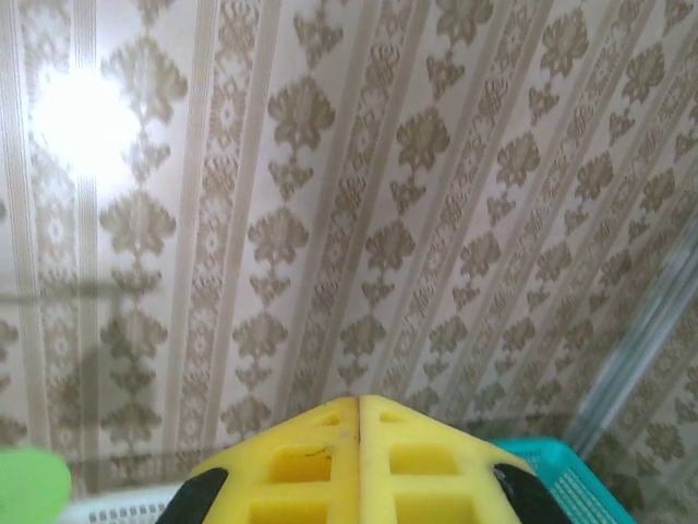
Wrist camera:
Input: Which one's further back, pixel [570, 484] or the patterned wall at [328, 197]?
Output: pixel [570, 484]
Input: How far off is pixel [52, 441] from whoever took this picture in inches? Digits only.
Output: 19.7
Input: Determine whether pixel [443, 314] is located at a distance greater than 50 inches from the camera.
Output: No.
Input: Could you estimate how far pixel [343, 426] is from the camera in inches? Digits only.
Output: 3.1
Input: Is pixel [657, 484] in front of pixel [358, 432], as seen from the camera?
Output: No.
Input: What's the depth to pixel [337, 358] in inches? Digits only.
Output: 23.2
